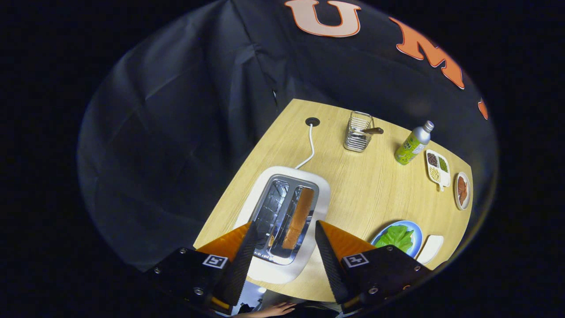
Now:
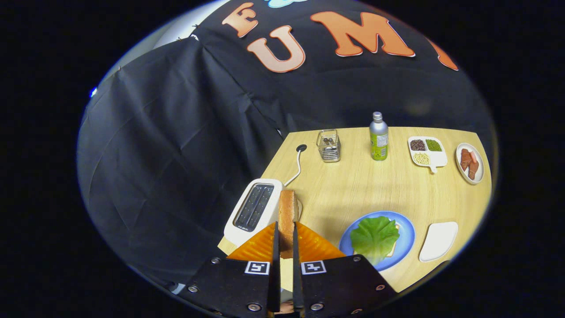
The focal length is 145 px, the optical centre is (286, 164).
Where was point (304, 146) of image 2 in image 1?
[316, 121]
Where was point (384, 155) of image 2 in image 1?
[409, 160]
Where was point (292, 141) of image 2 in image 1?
[298, 109]
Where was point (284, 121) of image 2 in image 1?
[284, 83]
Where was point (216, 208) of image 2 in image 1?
[183, 183]
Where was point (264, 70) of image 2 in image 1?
[290, 28]
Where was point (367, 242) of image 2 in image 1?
hidden
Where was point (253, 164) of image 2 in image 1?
[234, 126]
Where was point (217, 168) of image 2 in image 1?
[189, 129]
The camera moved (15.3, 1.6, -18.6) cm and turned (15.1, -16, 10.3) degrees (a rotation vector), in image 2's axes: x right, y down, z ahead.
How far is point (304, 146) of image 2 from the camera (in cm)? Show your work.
In image 1: (316, 121)
Lens distortion: too large to triangulate
Depth by eye ≈ 71.1 cm
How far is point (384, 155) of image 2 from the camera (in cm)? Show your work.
In image 1: (409, 160)
Lens distortion: too large to triangulate
Depth by eye ≈ 41.6 cm
